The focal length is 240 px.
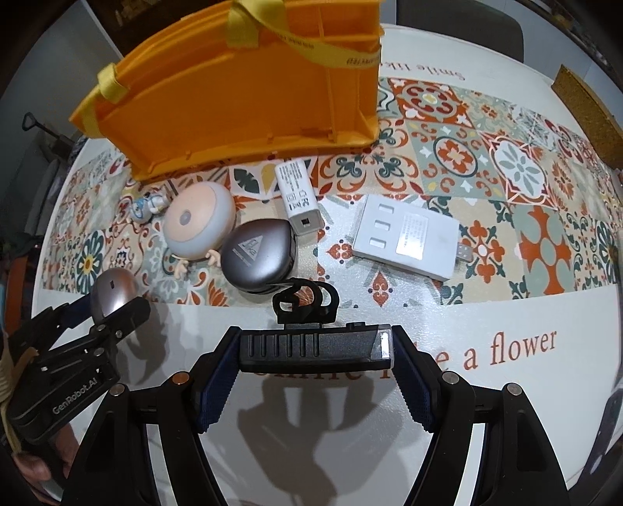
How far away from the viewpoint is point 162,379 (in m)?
0.171

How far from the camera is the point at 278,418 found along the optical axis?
0.153 meters

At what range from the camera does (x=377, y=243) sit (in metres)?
0.163

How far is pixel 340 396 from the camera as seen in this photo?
15.3 cm

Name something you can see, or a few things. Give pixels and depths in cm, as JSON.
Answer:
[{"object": "orange basket", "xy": [241, 97], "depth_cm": 14.8}, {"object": "round lamp", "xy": [198, 222], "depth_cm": 16.8}]

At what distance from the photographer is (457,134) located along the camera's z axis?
0.650ft

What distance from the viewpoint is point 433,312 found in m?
0.159

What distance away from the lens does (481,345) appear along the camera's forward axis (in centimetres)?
14.6

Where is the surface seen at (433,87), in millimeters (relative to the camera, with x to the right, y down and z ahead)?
(158, -242, 224)

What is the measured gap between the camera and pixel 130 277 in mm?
140

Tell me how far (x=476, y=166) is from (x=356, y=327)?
0.210 m

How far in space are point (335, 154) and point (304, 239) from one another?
0.089 meters

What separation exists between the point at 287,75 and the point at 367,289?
16.6cm

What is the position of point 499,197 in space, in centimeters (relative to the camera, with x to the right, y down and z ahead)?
(17.7, -6.8, 17.3)

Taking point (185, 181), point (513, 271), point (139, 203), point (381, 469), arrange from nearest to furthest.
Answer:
point (381, 469) < point (513, 271) < point (139, 203) < point (185, 181)

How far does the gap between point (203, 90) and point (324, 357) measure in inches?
7.82

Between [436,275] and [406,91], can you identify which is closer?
[436,275]

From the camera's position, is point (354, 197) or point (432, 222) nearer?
point (432, 222)
